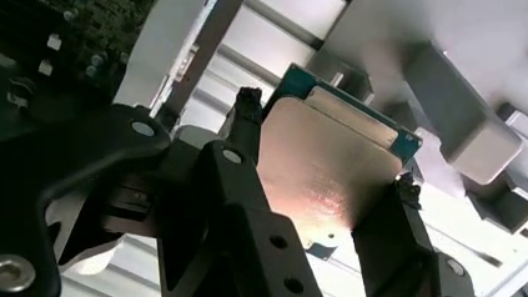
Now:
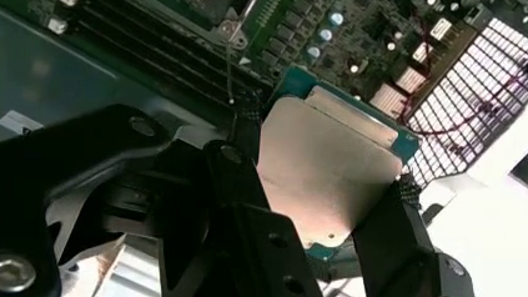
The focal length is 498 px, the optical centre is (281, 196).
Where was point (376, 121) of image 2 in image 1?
moved
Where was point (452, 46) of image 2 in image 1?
out of view
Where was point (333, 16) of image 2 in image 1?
out of view
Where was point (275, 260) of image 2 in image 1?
on the gripper
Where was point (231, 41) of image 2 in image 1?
out of view
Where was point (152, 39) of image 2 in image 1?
out of view
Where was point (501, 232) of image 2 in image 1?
hidden
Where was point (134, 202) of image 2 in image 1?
on the gripper
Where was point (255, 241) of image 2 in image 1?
on the gripper
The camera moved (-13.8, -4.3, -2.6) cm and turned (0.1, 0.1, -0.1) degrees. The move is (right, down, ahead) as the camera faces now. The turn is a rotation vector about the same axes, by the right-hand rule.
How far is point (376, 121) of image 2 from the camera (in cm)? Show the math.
In image 1: it moved, so can't triangulate
Depth by eye ≈ 13.7 cm
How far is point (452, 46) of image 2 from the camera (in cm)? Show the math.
In image 1: out of view, so can't triangulate
Depth by eye ≈ 31.6 cm
